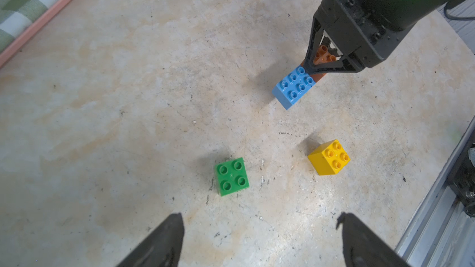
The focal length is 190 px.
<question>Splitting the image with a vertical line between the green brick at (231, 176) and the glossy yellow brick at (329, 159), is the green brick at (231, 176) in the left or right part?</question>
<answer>left</answer>
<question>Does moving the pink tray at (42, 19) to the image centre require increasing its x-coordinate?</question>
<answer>yes</answer>
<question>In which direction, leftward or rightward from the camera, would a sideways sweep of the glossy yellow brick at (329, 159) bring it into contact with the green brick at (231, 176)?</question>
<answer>leftward</answer>
